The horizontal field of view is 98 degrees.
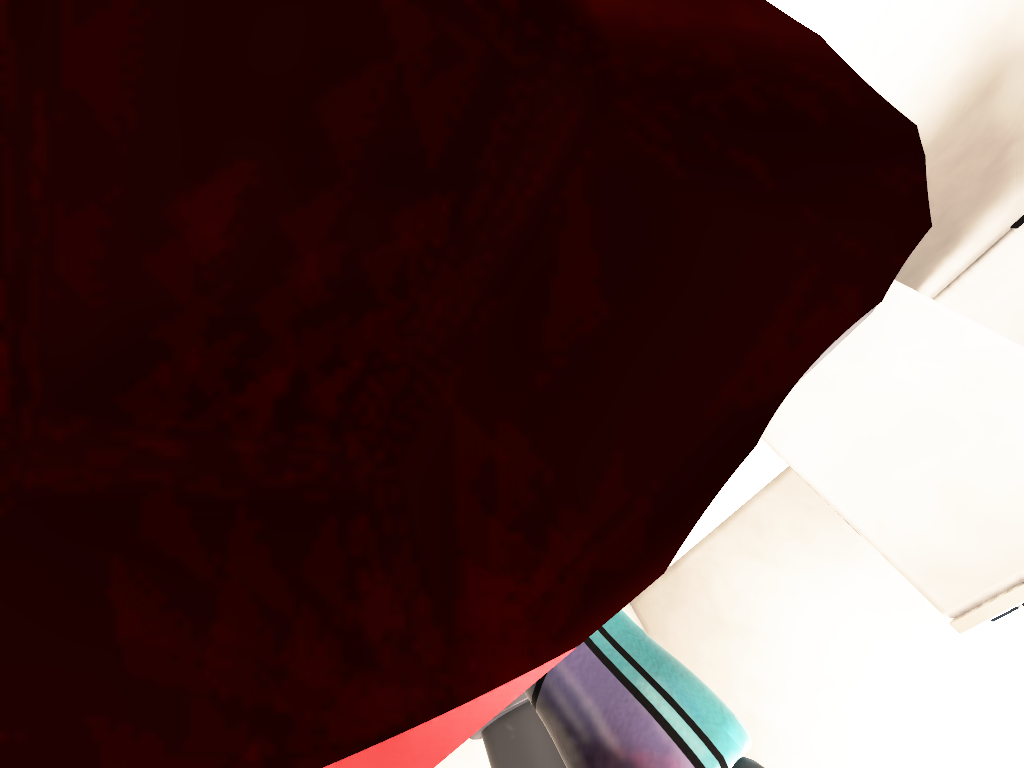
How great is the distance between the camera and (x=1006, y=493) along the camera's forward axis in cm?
123.3

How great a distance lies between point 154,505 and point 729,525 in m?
3.580

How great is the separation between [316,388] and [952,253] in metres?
2.626

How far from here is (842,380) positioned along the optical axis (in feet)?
5.164

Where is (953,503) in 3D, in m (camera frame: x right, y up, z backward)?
(1.306, -0.353, -1.310)

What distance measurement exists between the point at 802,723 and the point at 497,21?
145.44 inches

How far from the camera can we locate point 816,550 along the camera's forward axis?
268.9 centimetres

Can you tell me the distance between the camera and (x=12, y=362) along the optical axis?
2.8 cm

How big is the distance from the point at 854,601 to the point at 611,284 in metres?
3.386

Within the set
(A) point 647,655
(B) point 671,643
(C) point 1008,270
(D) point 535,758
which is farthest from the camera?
(B) point 671,643

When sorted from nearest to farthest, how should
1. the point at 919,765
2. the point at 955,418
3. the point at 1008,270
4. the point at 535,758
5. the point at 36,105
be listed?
the point at 36,105 < the point at 535,758 < the point at 955,418 < the point at 1008,270 < the point at 919,765

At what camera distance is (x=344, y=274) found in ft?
0.108

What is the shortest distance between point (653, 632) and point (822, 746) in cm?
113.1

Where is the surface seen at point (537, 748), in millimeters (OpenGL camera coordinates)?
(23, -328, -399)

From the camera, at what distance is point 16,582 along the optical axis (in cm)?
2.6

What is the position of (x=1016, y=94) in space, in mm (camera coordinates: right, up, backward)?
(1514, 869, -1329)

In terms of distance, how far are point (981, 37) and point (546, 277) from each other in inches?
72.73

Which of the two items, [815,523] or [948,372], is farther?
[815,523]

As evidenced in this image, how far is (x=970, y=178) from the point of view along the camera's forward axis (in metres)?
1.526

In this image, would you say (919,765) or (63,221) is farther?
(919,765)

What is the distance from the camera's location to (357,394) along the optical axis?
0.041 meters

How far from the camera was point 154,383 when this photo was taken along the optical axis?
33 mm

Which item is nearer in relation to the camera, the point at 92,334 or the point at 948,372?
the point at 92,334
